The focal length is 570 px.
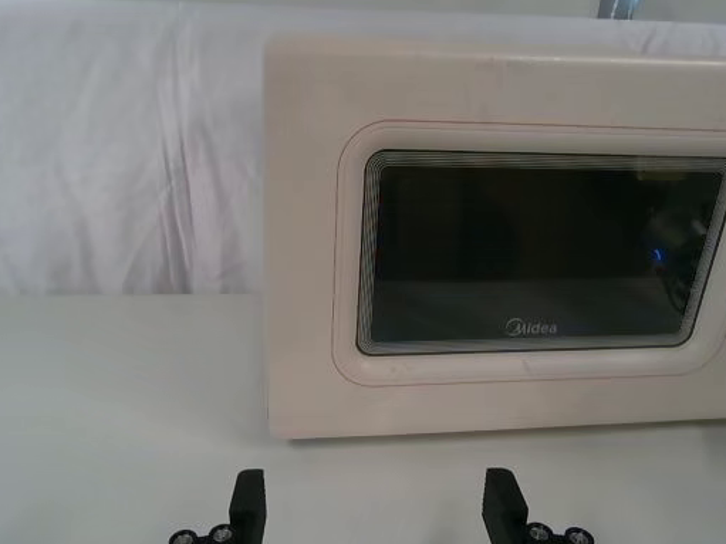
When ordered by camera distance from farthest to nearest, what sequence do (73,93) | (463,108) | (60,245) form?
(60,245) → (73,93) → (463,108)

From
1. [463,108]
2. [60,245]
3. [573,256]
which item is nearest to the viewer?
[463,108]

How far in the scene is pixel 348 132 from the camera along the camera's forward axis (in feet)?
0.960

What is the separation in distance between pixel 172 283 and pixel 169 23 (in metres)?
0.294

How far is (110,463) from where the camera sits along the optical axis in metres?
0.362

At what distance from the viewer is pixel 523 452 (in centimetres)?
38.3

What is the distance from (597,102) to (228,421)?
1.041 ft

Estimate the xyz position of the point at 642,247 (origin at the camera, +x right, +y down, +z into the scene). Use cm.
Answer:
(17.2, -1.5, 35.1)

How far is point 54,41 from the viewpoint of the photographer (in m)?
0.587

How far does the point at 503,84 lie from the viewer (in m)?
0.293

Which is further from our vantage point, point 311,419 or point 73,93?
point 73,93

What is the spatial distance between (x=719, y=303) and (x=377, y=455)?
9.66 inches

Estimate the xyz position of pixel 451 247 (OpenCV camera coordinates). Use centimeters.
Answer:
(5.1, -1.4, 33.0)

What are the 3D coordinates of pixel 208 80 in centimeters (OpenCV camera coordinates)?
(-17.0, -21.1, 62.0)

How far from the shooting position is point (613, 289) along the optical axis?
36.1cm

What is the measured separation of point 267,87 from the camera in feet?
0.921

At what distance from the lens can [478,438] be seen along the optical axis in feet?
1.295

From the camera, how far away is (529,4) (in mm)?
873

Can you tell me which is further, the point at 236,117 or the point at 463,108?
the point at 236,117

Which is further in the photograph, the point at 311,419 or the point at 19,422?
the point at 19,422

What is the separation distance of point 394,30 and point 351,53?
1.255ft

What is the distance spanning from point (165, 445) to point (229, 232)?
1.118 ft

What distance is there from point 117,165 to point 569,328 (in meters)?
0.516
